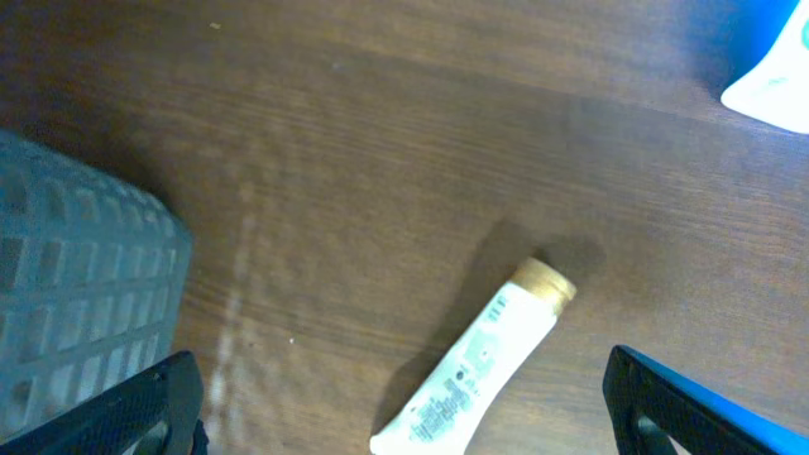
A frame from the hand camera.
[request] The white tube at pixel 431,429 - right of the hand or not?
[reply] Yes
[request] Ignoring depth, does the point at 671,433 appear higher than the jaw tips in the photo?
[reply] No.
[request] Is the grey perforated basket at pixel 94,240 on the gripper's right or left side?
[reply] Looks like left.
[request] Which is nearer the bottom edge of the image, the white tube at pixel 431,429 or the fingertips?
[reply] The white tube at pixel 431,429 is closer to the bottom edge than the fingertips.
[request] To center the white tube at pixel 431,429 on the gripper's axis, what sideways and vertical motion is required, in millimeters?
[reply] It's 21 millimeters right and 205 millimeters down in the gripper's frame.
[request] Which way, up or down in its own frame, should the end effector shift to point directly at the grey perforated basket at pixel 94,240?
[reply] Move down.
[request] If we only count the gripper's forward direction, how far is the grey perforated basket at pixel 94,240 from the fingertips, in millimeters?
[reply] Close to 136 millimeters.
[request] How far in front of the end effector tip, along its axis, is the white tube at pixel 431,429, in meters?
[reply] Approximately 0.143 meters.
